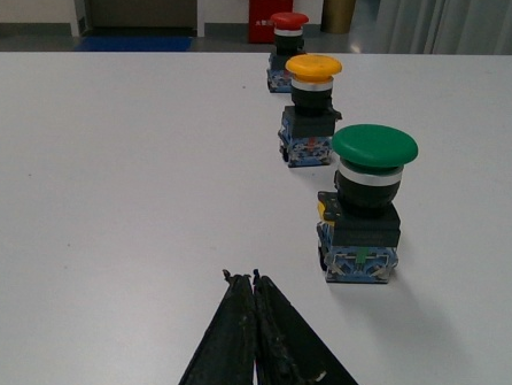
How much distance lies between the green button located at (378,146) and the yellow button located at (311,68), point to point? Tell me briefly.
About 122 millimeters.
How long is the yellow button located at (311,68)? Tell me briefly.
37 millimeters.
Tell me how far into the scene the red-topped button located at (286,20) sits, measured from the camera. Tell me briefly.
Around 459 millimeters.
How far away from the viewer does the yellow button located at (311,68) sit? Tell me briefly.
That's 312 millimeters.
